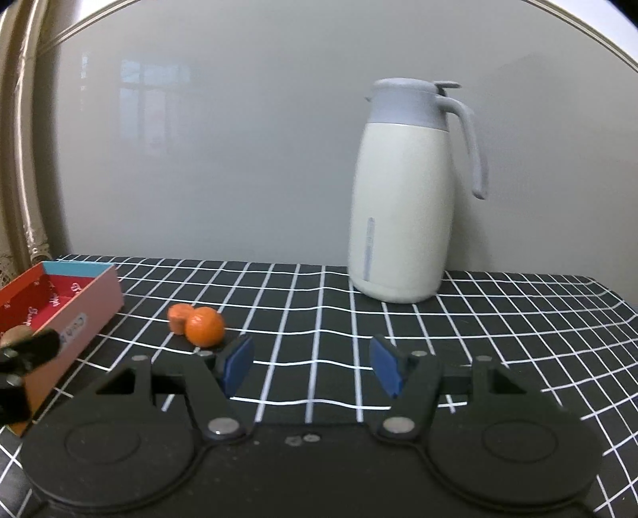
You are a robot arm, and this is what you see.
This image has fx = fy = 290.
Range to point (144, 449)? 4.3 cm.
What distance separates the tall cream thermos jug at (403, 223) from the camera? 31.3 cm.
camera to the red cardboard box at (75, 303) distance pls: 23.0 cm.
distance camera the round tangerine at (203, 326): 26.2 cm.
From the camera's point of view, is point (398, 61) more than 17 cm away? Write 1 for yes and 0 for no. 1
